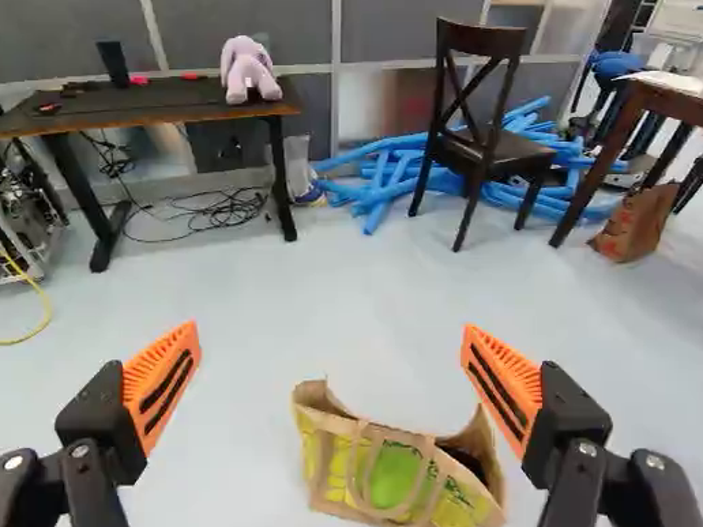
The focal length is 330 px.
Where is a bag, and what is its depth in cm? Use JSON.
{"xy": [397, 475], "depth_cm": 74.8}
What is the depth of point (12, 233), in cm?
121.9
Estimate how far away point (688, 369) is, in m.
1.109
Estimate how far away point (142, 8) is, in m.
1.460
